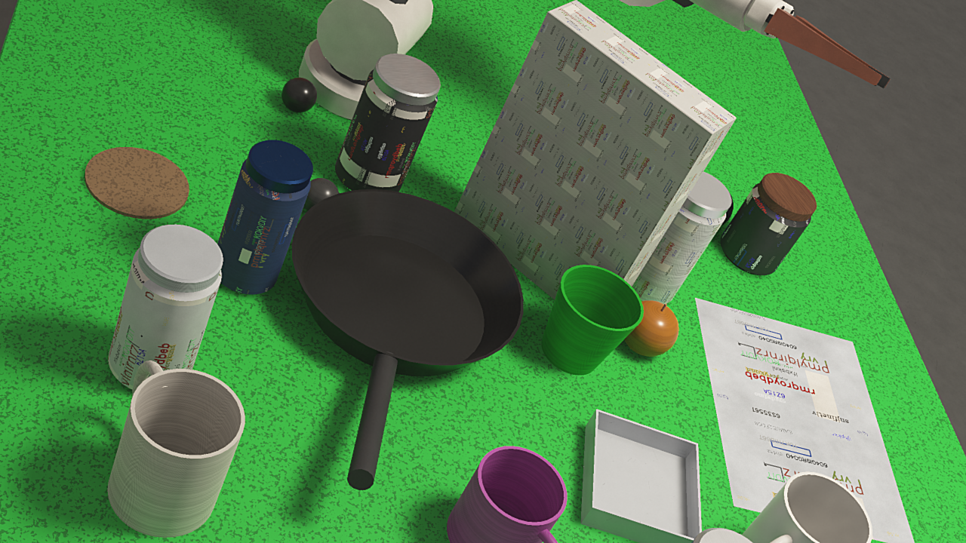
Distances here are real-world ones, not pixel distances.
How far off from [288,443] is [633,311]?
386 millimetres

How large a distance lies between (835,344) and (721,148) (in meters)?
0.352

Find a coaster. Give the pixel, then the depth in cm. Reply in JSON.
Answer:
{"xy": [136, 182], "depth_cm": 126.1}

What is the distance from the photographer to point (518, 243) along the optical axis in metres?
1.370

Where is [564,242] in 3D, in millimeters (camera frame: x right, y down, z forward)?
(85, -31, 1333)

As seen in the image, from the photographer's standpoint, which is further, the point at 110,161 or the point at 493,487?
the point at 110,161

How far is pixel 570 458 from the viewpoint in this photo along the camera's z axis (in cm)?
121.3

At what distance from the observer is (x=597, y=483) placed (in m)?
1.198

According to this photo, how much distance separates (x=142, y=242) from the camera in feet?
3.316

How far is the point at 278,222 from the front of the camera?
1.147 meters

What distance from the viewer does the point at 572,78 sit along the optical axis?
1.249m

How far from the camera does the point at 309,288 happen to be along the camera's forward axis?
124.3 cm

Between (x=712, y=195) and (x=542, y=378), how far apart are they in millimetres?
271

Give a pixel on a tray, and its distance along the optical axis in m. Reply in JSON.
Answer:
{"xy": [640, 482], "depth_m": 1.220}

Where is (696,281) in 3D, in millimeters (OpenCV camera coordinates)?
(250, 12, 1489)

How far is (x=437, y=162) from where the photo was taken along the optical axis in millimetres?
1472

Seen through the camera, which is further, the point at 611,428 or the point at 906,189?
the point at 906,189

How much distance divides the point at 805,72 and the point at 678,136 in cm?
251.9

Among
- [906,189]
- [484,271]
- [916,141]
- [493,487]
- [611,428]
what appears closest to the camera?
[493,487]
